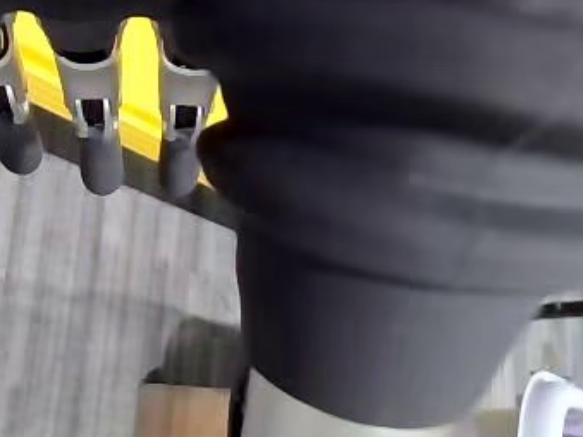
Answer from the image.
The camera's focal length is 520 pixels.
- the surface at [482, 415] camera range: 0.455 meters
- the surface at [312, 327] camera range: 0.067 meters
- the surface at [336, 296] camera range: 0.064 meters
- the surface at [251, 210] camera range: 0.064 meters
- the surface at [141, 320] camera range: 0.735 meters
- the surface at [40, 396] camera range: 0.600 meters
